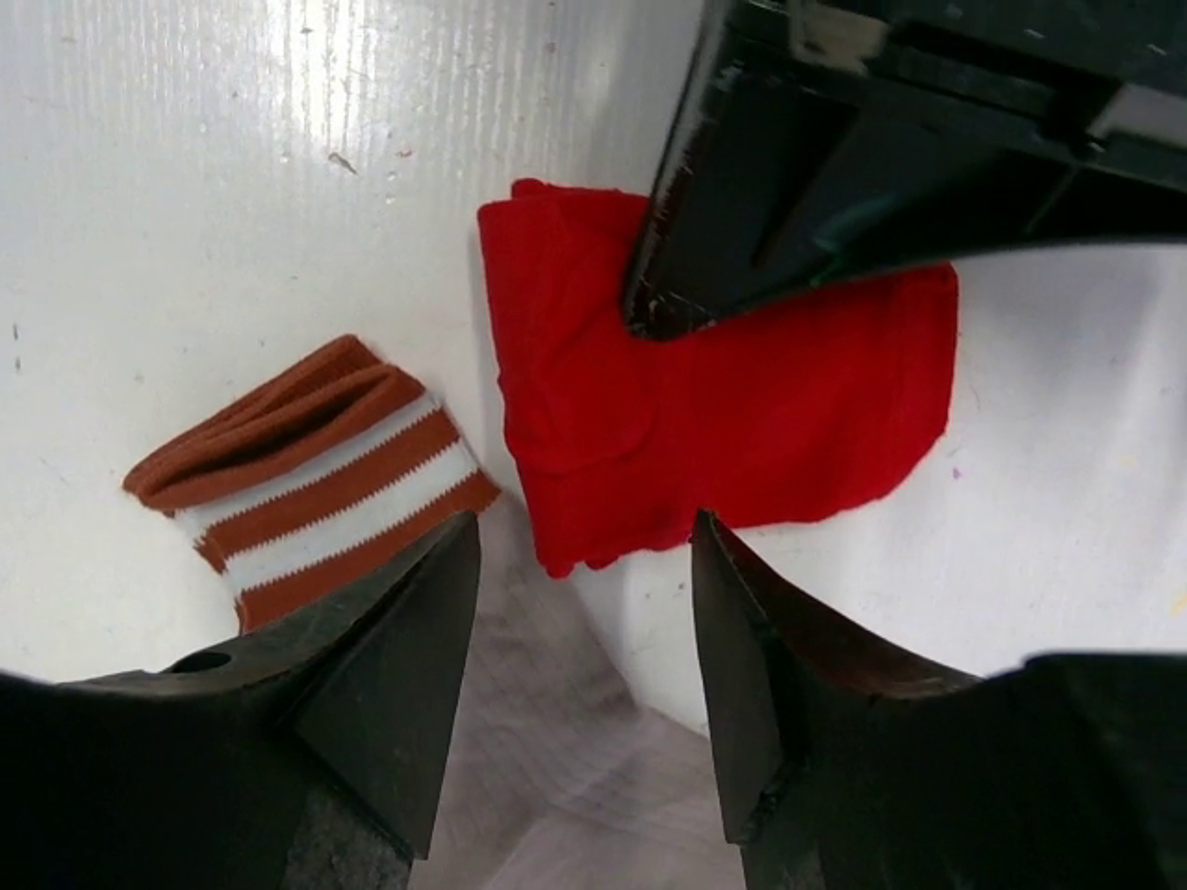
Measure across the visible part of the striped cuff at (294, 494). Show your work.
Real size ≈ 7.2 cm
Edges: (200, 552), (440, 406)
Size in the image = √((440 − 200)² + (552 − 406)²) = 281 px
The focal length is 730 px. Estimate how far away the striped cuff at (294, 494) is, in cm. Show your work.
Depth = focal length × real size ÷ size in the image = 730 × 7.2 ÷ 281 = 18.7 cm
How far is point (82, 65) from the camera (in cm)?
16.3
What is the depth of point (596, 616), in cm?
20.9
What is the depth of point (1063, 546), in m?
0.22
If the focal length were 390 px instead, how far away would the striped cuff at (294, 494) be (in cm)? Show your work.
Depth = focal length × real size ÷ size in the image = 390 × 7.2 ÷ 281 = 10.0 cm
